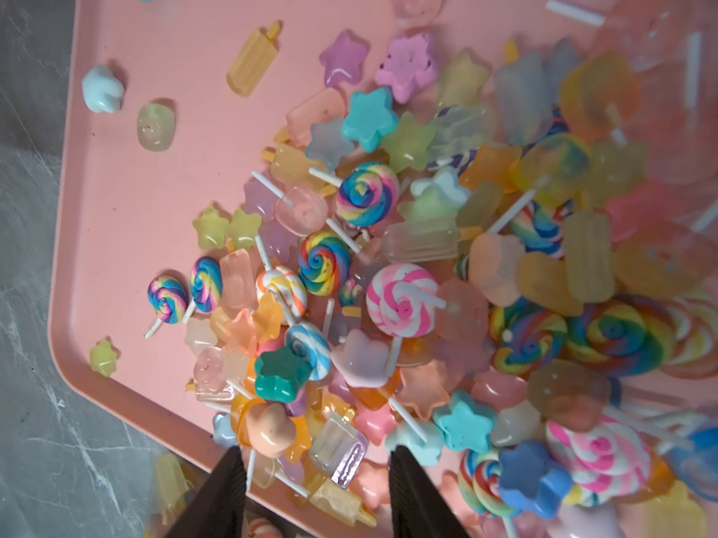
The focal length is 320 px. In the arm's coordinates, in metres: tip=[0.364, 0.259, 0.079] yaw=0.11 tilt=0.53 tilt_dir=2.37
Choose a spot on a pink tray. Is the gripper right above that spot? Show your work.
Pink tray: pixel (136, 194)
Going straight down, the gripper lands at: (357, 398)
Error right in the picture ~ -0.138 m
Error up in the picture ~ 0.092 m
Picture right, in the arm's axes = (cos(yaw), sin(yaw)) = (cos(0.11), sin(0.11)) = (0.994, 0.110)
Picture up, in the arm's axes = (-sin(yaw), cos(yaw)) = (-0.110, 0.994)
Move = error right * picture right + error up * picture up = -0.138 * (0.994, 0.110) + 0.092 * (-0.110, 0.994) = (-0.147, 0.076) m
Goal = tip + move = (0.364, 0.259) + (-0.147, 0.076) = (0.217, 0.335) m
Length of the move = sqrt((-0.147)**2 + 0.076**2) = 0.165 m
Lined up (within 0.02 m)? 0.165 >= 0.02, so no
